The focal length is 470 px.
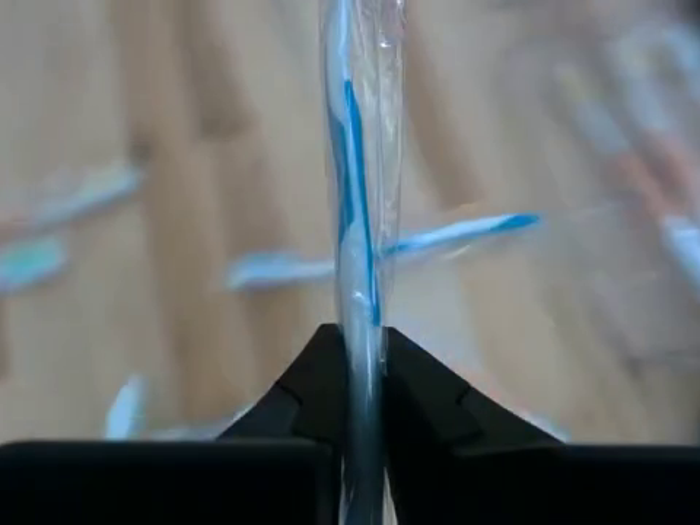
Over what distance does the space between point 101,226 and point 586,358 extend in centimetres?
29.7

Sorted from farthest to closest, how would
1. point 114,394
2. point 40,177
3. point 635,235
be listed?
point 635,235
point 40,177
point 114,394

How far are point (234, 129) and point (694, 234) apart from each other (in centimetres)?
29.4

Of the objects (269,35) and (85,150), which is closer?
(85,150)

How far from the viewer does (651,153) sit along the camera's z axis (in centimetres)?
31.7

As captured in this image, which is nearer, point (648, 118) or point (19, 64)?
point (19, 64)

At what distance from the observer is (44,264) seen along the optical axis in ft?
0.868

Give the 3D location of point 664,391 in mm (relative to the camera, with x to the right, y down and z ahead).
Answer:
(180, 74, 283)

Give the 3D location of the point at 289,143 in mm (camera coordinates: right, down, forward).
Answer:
(-39, -75, 298)

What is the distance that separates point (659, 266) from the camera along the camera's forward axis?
11.84 inches

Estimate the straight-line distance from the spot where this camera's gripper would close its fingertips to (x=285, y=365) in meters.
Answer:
0.166

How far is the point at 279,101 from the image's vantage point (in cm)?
30.4

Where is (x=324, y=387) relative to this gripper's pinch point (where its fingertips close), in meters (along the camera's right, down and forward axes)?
(-0.006, 0.000, -0.036)

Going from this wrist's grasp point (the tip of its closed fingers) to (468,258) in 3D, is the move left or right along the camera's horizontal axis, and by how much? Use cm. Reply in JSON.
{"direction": "right", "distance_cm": 6.9}

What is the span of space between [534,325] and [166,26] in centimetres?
30.5

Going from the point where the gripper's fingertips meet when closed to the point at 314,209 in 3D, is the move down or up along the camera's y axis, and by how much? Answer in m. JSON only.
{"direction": "up", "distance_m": 0.051}

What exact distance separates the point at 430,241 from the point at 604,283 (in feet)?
0.352

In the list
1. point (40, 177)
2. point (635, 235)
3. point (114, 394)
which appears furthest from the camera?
point (635, 235)

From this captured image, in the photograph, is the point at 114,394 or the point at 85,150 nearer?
the point at 114,394

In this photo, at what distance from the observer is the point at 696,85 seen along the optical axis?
33.1 cm

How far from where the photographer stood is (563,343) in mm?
284

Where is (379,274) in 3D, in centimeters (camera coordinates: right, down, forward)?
(1.6, 0.7, 27.2)

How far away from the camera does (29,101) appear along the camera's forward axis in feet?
0.945

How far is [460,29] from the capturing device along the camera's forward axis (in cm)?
32.9

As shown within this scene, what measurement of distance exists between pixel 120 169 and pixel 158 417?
0.151 metres

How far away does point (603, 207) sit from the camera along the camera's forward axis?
12.06 inches

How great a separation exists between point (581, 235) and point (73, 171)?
1.038 feet
